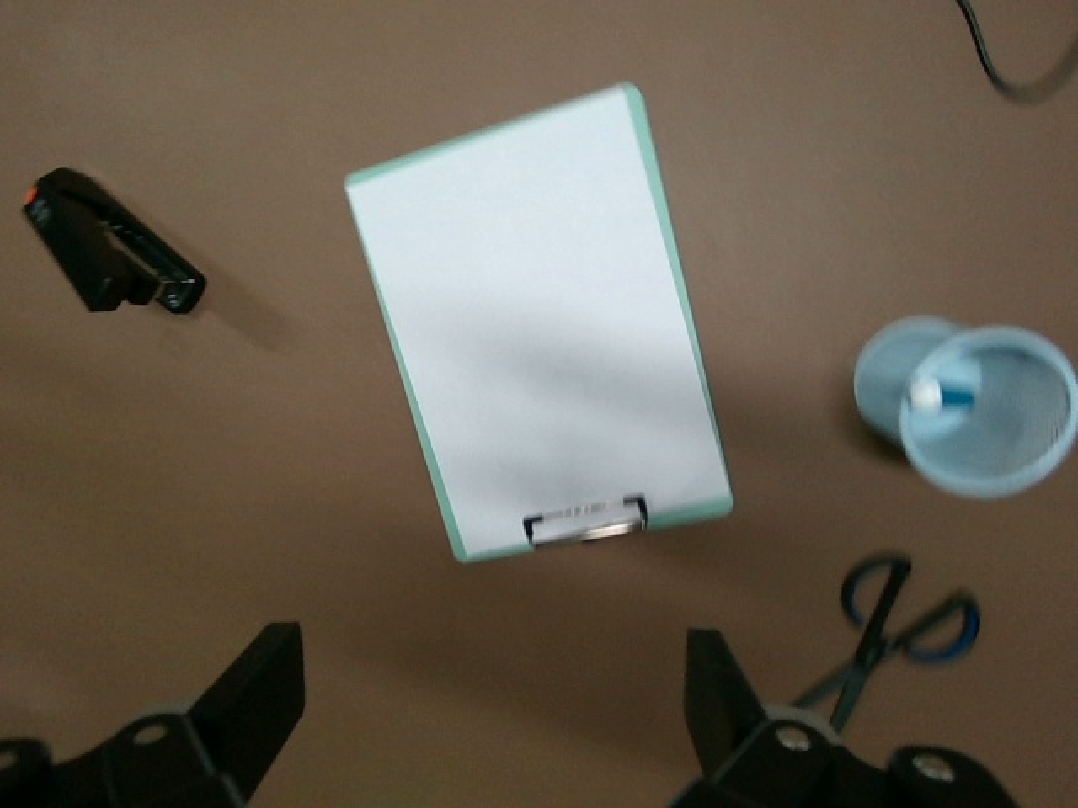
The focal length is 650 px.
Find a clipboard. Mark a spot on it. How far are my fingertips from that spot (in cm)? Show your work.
Where the fingertips would meet: at (500, 644), depth ≈ 16.4 cm
Clipboard: at (517, 236), depth ≈ 46.9 cm
Forward = object depth - fingertip depth = 46.9 - 16.4 = 30.5 cm
Right of the fingertips ≈ -0.7 cm
Down from the fingertips ≈ -18.3 cm
Straight-line distance = √(forward² + right² + down²) = √(30.5² + (-0.7)² + (-18.3)²) = 35.6 cm
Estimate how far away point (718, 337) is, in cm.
46.2
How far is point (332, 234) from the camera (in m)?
0.493
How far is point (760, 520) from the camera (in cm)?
48.2
